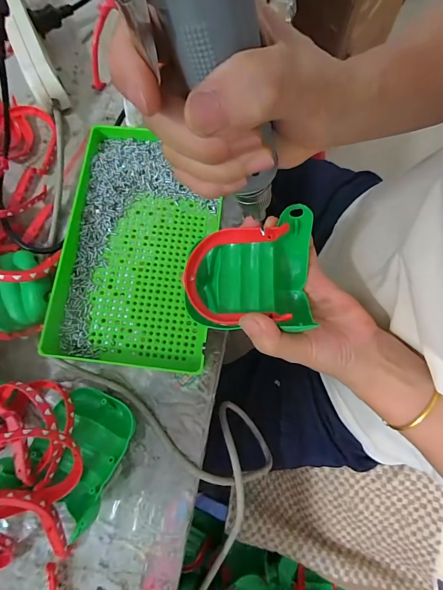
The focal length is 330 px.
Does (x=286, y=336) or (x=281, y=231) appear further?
(x=281, y=231)

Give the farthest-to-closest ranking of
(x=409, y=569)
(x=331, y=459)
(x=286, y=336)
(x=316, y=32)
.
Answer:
(x=316, y=32)
(x=409, y=569)
(x=331, y=459)
(x=286, y=336)

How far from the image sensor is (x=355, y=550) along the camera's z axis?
0.528 meters

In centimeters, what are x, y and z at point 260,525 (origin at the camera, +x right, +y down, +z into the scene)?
(6.3, 36.9, 52.0)

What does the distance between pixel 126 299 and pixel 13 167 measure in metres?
0.225

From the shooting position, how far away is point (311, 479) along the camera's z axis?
0.525 metres

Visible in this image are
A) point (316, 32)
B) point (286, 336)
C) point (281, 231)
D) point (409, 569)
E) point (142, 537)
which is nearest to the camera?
point (286, 336)

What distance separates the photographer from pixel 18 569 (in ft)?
0.913

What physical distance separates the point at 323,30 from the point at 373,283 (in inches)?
30.09

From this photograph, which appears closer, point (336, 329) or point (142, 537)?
point (336, 329)

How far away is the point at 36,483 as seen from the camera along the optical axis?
26.9 cm

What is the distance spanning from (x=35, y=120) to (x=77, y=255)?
0.201 m

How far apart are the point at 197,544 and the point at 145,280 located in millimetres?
570

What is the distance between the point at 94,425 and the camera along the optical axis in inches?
11.40

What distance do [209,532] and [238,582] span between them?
0.323 ft

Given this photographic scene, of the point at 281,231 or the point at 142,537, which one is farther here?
the point at 142,537

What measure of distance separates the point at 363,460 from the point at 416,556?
0.213 meters

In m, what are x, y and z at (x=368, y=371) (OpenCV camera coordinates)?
(0.116, 0.061, 0.257)

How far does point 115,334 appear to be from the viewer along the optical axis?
31.9 centimetres

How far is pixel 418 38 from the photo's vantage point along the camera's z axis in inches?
8.53

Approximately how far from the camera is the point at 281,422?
0.441 metres

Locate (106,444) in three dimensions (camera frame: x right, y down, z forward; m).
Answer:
(-0.099, 0.129, 0.279)

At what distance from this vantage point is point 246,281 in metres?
0.259
